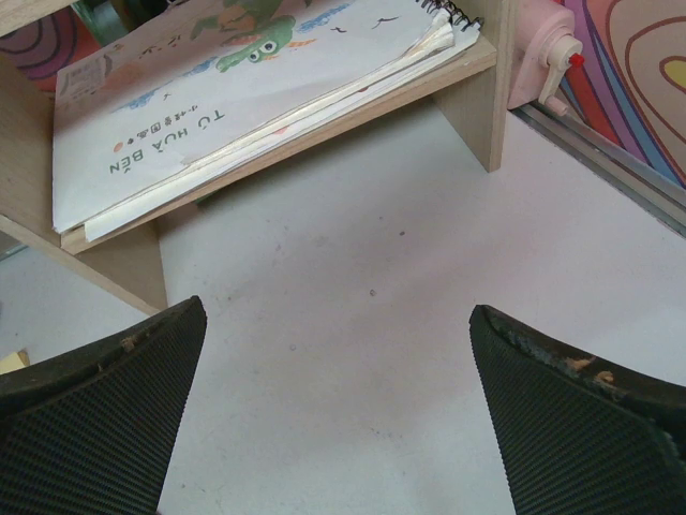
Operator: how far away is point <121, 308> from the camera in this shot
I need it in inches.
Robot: 15.6 inches
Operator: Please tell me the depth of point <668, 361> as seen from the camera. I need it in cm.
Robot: 27.4 centimeters
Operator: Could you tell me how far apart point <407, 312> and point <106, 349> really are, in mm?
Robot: 257 millimeters
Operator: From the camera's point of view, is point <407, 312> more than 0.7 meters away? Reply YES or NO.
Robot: NO
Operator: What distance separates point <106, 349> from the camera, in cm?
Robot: 9.6 centimeters
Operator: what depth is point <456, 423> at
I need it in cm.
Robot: 28.6 centimeters
